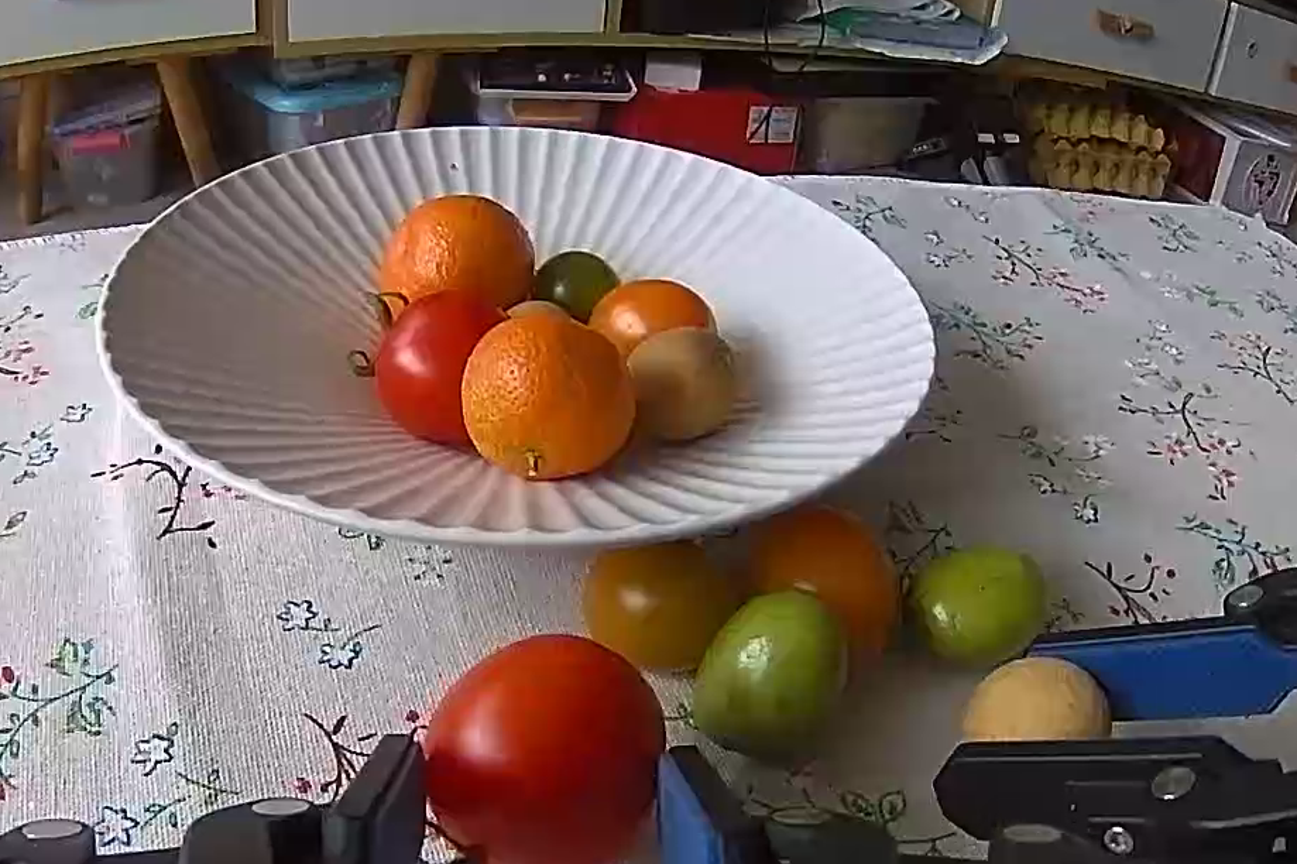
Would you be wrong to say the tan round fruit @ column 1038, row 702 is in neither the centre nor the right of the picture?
Yes.
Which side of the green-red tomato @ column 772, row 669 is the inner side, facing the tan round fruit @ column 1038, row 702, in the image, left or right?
Right.
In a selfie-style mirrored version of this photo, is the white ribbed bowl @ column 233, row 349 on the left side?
No.
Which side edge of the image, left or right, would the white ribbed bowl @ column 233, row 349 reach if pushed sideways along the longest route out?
Right.
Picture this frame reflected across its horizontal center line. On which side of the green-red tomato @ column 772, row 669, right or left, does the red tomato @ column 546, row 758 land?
Left.
